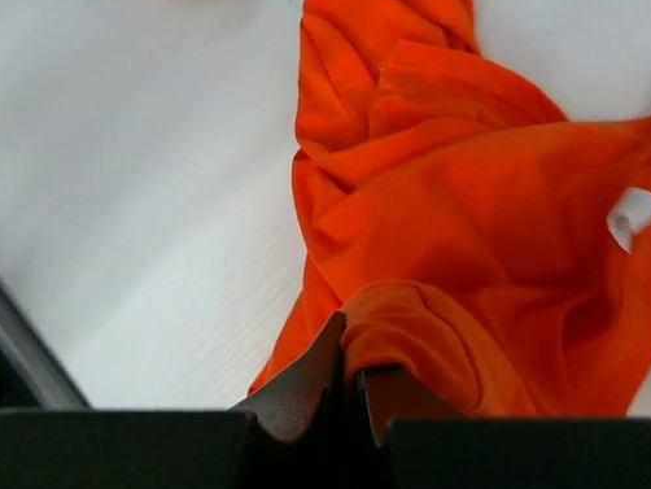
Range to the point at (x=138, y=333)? ~346 mm
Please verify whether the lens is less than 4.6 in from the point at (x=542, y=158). no
